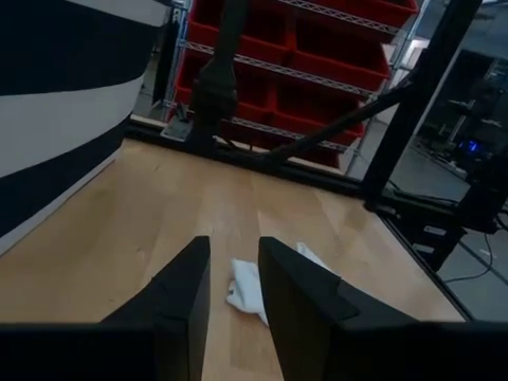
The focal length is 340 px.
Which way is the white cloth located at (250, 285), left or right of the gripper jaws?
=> right
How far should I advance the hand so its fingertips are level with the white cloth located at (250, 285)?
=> approx. 193 mm
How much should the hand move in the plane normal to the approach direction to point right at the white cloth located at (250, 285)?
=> 34 mm to the right, 146 mm down
